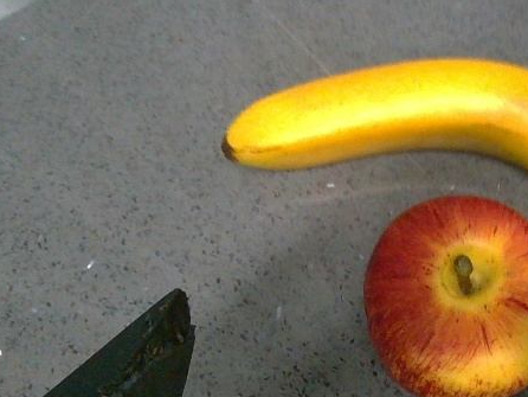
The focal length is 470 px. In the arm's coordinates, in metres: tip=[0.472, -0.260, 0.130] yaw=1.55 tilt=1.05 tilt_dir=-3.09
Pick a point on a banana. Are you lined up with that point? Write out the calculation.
Banana: at (502, 110)
Where the gripper would land if it went straight down: (378, 347)
Gap right in the picture ≈ 0.055 m
Gap up in the picture ≈ 0.100 m
Picture right, in the arm's axes = (cos(yaw), sin(yaw)) = (cos(1.55), sin(1.55)) = (0.021, 1.000)
Picture up, in the arm's axes = (-sin(yaw), cos(yaw)) = (-1.000, 0.021)
Move = gap right · picture right + gap up · picture up = 0.055 · (0.021, 1.000) + 0.100 · (-1.000, 0.021) = (-0.099, 0.057) m
New position = tip + move = (0.472, -0.260) + (-0.099, 0.057) = (0.373, -0.203) m
Distance to move = √((-0.099)² + 0.057²) = 0.114 m
Lined up (within 0.02 m)? 0.114 ≥ 0.02, so no
